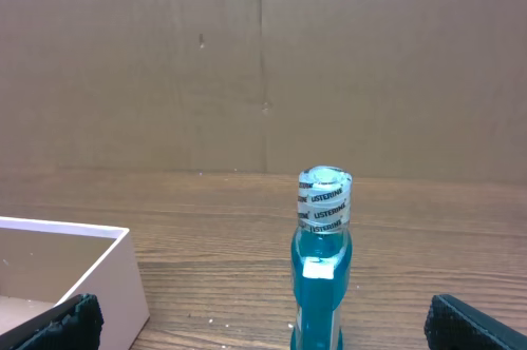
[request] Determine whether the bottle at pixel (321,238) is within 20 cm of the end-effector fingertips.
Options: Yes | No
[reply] Yes
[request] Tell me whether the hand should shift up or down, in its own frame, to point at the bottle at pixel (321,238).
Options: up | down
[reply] down
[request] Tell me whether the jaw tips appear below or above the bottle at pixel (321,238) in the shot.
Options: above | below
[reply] below
